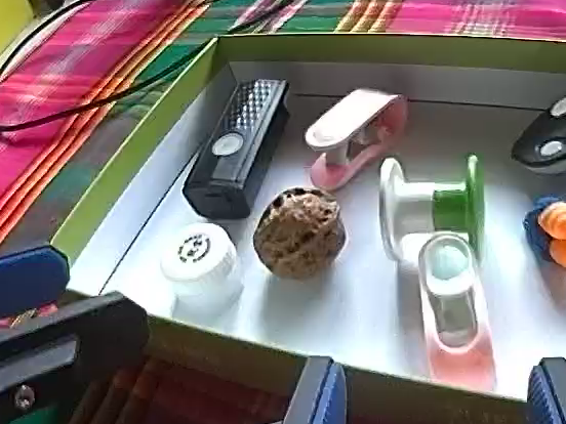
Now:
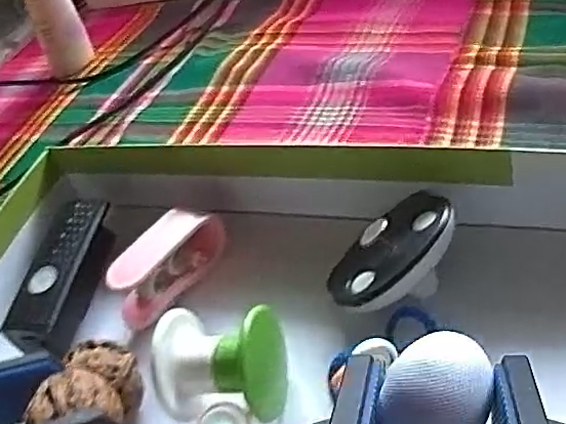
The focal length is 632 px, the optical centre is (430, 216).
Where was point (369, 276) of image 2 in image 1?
[557, 143]
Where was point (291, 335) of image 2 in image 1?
[487, 191]
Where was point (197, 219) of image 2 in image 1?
[386, 97]
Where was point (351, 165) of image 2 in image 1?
[528, 57]
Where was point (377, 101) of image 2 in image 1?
[525, 21]
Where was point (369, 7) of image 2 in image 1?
out of view
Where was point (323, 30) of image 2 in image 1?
out of view
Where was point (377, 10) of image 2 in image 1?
out of view
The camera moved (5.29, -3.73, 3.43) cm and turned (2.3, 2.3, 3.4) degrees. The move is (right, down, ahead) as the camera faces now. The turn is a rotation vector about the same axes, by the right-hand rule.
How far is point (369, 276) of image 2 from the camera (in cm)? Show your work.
Same point in image 1: (557, 143)
Lens distortion: small
With the camera's turn undone = (557, 143) rotated by (-2.3, -2.3, -3.4) degrees = (527, 162)
Shift in x = 527 - 369 = 158 px
Pixels from centre = 527 - 430 = 97 px
Depth = (focal length × move right - pixels from centre × move ahead) / shift = (632 × 5.29 - 97 × 3.43) / 158 = (3343.28 - 332.71) / 158 = 3010.57 / 158 = 19.1 cm
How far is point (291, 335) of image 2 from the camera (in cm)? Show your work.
Same point in image 1: (487, 191)
Lens distortion: small
With the camera's turn undone = (487, 191) rotated by (-2.3, -2.3, -3.4) degrees = (461, 214)
Shift in x = 461 - 291 = 170 px
Pixels from centre = 461 - 430 = 31 px
Depth = (focal length × move right - pixels from centre × move ahead) / shift = (632 × 5.29 - 31 × 3.43) / 170 = (3343.28 - 106.33) / 170 = 3236.95 / 170 = 19.0 cm
